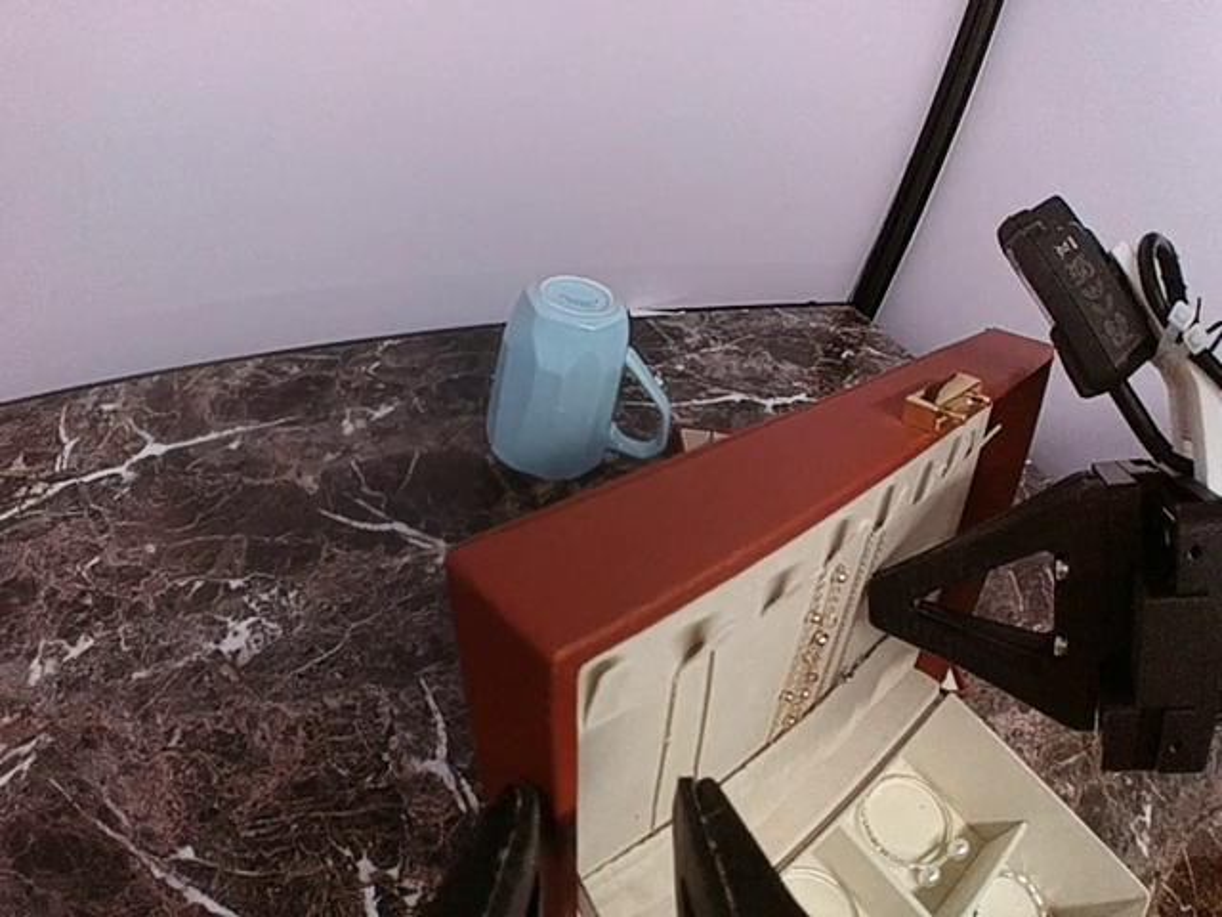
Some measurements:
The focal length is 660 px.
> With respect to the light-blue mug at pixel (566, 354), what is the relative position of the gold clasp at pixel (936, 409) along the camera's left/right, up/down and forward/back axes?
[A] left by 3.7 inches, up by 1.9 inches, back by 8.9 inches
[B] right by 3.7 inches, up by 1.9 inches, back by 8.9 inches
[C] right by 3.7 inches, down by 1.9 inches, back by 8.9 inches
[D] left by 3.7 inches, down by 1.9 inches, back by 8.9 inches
C
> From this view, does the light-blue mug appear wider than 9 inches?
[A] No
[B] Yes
A
